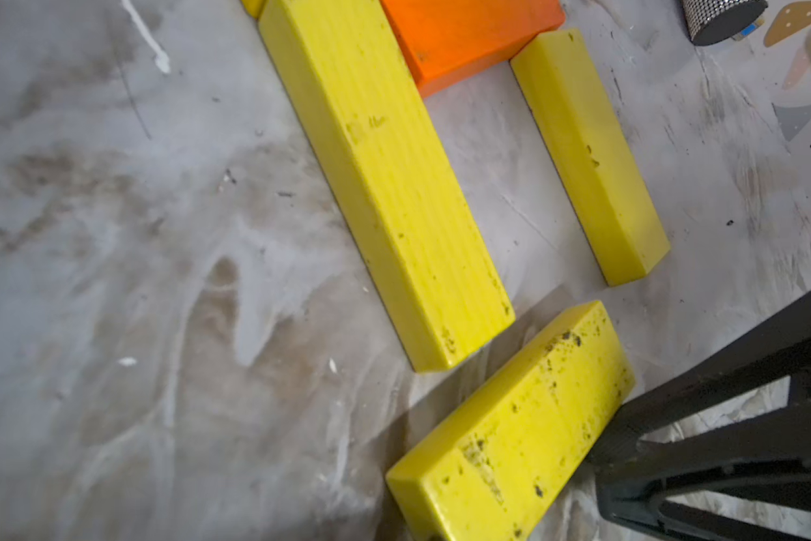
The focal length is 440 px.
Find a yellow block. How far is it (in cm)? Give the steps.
Position in the image: (555, 70)
Endpoints: (539, 34), (645, 274)
Size in pixels = √((645 - 539)² + (274 - 34)²) = 262 px
Real size ≈ 8.7 cm
Depth = focal length · real size / size in pixels = 440 · 8.7 / 262 = 14.6 cm
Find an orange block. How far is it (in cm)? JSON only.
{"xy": [468, 7], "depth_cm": 13.0}
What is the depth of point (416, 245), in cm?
10.1
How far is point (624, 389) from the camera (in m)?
0.14
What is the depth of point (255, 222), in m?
0.10
